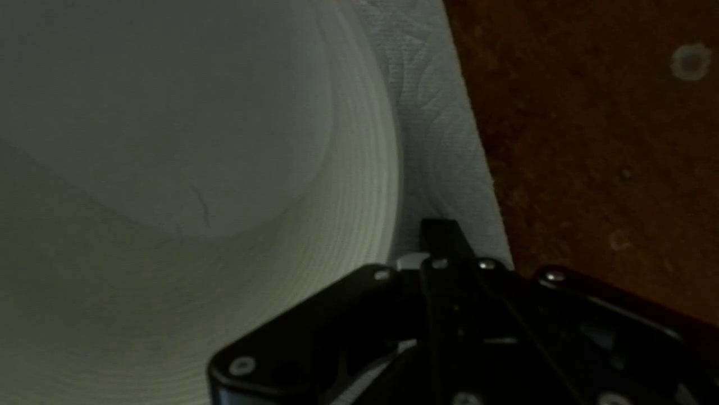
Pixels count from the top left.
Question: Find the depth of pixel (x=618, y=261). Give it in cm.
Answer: 17.3 cm.

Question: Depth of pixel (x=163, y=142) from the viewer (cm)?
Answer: 16.9 cm.

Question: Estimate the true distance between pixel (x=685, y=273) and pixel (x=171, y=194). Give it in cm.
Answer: 21.7 cm.

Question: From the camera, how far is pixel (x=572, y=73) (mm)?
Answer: 163 mm.

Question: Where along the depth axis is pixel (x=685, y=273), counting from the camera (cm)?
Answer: 17.2 cm.

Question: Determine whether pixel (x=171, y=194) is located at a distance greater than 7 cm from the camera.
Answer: Yes.

